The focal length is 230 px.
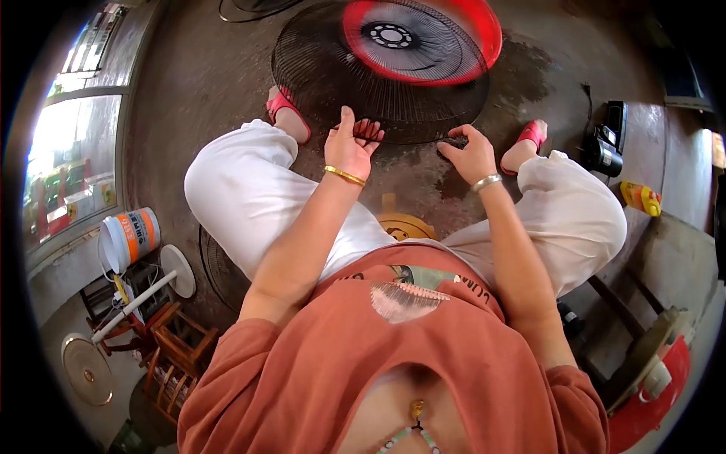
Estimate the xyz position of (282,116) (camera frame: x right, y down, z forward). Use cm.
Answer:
(-28.1, -33.3, 57.9)

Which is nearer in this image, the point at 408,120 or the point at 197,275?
the point at 408,120

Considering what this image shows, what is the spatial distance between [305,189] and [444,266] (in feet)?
0.889

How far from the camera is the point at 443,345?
18.8 centimetres

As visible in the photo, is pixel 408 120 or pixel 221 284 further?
pixel 221 284

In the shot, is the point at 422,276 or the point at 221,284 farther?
the point at 221,284

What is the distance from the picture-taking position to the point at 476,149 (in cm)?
33.1

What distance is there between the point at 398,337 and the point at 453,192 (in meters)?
0.612

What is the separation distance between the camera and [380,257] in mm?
348

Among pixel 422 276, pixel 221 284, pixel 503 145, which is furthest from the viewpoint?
pixel 221 284

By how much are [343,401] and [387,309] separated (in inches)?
4.18

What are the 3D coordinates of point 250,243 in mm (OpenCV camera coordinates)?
(-191, 19, 310)

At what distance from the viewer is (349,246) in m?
0.410

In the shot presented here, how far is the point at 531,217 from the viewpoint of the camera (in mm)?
366

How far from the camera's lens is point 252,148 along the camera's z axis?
0.331 metres

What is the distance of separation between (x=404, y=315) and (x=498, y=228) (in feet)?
0.654

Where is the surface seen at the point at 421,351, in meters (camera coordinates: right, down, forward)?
(0.038, 0.107, 0.183)

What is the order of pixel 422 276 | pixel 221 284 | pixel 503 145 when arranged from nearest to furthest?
pixel 422 276 < pixel 503 145 < pixel 221 284

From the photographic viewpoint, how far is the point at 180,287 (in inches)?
36.11

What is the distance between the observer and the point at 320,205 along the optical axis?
1.025ft

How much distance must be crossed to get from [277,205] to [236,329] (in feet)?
0.636

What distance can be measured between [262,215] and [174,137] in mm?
918

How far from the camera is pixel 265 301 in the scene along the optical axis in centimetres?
29.3
